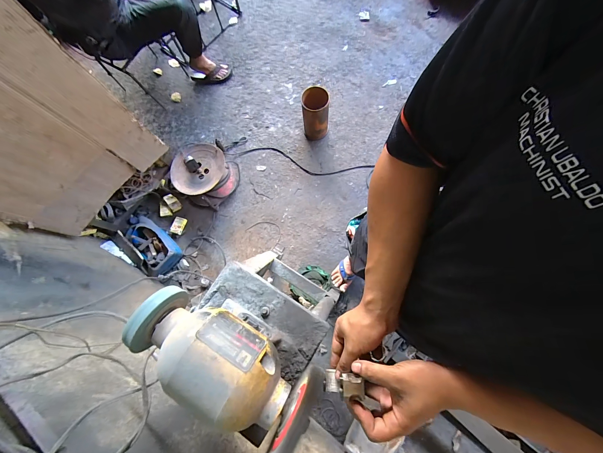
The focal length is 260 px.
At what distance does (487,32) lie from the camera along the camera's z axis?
18.7 centimetres

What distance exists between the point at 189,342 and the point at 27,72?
2.818 ft

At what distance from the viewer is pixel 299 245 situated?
1.37 meters

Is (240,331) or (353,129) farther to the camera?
(353,129)

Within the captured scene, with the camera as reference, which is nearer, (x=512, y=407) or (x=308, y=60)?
(x=512, y=407)

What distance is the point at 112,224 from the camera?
4.043 feet

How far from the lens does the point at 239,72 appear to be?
1.59 metres

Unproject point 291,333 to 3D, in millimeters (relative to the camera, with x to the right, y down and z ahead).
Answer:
(-19, 216, 515)

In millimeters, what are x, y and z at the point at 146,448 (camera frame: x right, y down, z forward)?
(-349, 499, 575)

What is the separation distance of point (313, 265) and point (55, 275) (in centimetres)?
100.3

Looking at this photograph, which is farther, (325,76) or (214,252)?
(325,76)

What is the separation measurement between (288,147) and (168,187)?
69.5 centimetres

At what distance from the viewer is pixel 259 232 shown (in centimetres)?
138.6

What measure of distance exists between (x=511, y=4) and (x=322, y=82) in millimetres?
1608

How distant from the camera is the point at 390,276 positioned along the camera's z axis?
34.5 centimetres

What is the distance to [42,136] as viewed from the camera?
0.79 m

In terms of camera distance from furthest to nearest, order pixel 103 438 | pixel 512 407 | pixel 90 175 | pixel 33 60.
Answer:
pixel 90 175 > pixel 33 60 > pixel 103 438 > pixel 512 407

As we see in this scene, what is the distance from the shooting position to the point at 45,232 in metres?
1.01

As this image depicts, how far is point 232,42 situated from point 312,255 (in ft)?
4.79

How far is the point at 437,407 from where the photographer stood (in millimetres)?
306

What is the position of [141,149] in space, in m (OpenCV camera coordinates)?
(-0.674, -0.325, 1.078)

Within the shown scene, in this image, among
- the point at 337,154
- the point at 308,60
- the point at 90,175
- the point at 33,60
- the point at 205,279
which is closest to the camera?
the point at 33,60

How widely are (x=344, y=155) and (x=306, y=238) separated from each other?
0.53 meters
